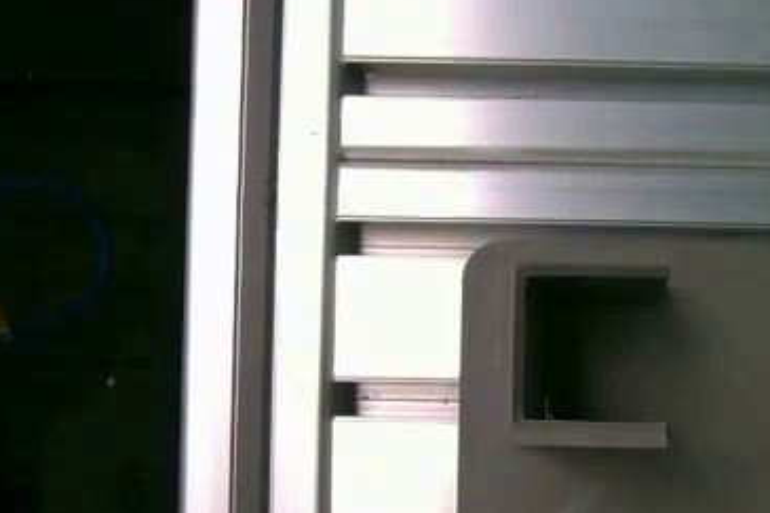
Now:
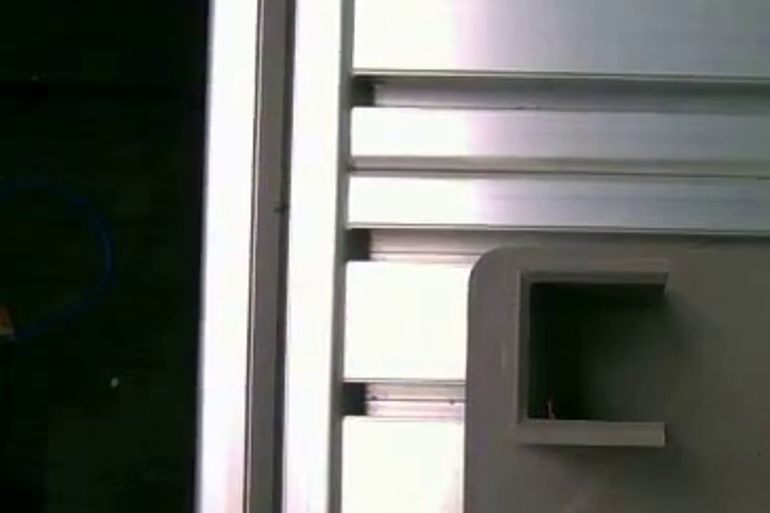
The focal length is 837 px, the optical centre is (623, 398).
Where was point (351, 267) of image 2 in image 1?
[341, 261]
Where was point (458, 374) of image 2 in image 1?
[452, 373]
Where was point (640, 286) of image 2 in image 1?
[640, 280]
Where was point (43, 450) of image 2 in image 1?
[38, 451]
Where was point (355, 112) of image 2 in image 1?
[346, 101]
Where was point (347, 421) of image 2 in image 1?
[336, 421]
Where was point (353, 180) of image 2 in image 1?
[343, 171]
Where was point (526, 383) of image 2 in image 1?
[522, 382]
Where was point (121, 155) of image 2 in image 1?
[117, 153]
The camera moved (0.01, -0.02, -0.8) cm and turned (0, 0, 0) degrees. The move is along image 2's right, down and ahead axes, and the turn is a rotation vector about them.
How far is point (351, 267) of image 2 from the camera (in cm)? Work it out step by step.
In image 1: (341, 261)
Lens distortion: small
Without the rotation = (341, 261) rotated by (0, 0, 0) degrees = (341, 261)
Disparity in x = 341 - 351 = -10 px
Pixels from centre = 341 - 623 = -282 px
Depth = (focal length × move right - pixels from centre × move ahead) / disparity = (837 × 0.01 - (-282) × (-0.8)) / (-10) = (8.37 - 225.6) / (-10) = -217.23 / (-10) = 21.7 cm
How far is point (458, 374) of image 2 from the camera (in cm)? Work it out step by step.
In image 1: (452, 373)
Lens distortion: small
Without the rotation = (452, 373) rotated by (0, 0, 0) degrees = (452, 373)
Disparity in x = 452 - 458 = -6 px, too small to triangulate
Depth ≈ 21.5 cm
